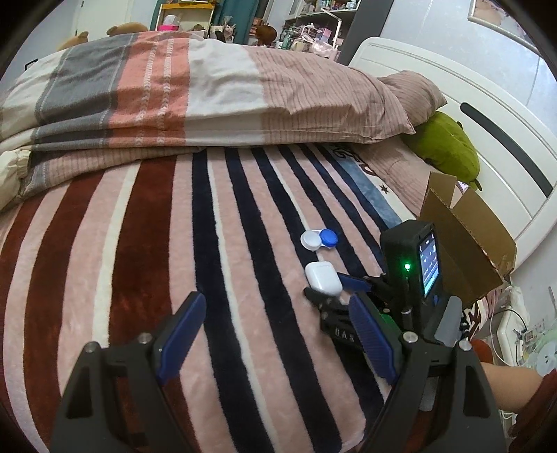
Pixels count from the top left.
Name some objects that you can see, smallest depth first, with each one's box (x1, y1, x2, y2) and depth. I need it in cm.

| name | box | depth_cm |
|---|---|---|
| striped duvet | [0, 144, 411, 453] | 20.1 |
| pink striped pillow | [378, 70, 447, 126] | 45.2 |

